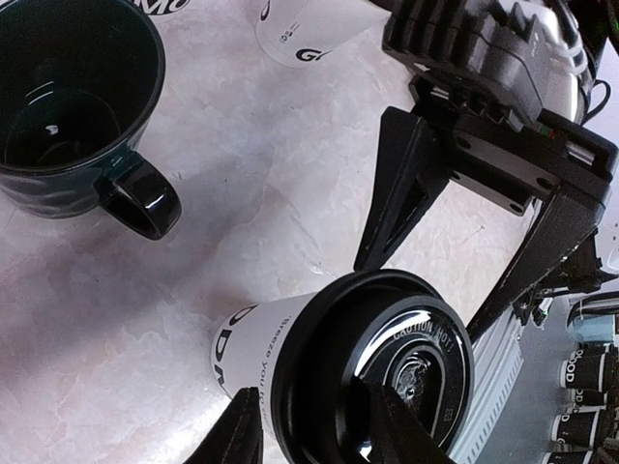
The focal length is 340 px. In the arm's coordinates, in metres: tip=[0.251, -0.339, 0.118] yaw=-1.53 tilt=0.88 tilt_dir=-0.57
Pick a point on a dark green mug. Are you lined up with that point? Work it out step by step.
Dark green mug: at (82, 62)
Spot straight below the gripper: (314, 401)
Error right in the picture ≈ -0.091 m
Error up in the picture ≈ 0.146 m
Picture right, in the arm's axes = (cos(yaw), sin(yaw)) = (cos(-1.53), sin(-1.53)) = (0.041, -0.999)
Picture up, in the arm's axes = (-sin(yaw), cos(yaw)) = (0.999, 0.041)
Move = error right * picture right + error up * picture up = -0.091 * (0.041, -0.999) + 0.146 * (0.999, 0.041) = (0.142, 0.097) m
New position = tip + move = (0.251, -0.339) + (0.142, 0.097) = (0.393, -0.242) m
Length of the move = sqrt(0.142^2 + 0.097^2) = 0.172 m
Lined up (within 0.02 m)? 0.172 >= 0.02, so no
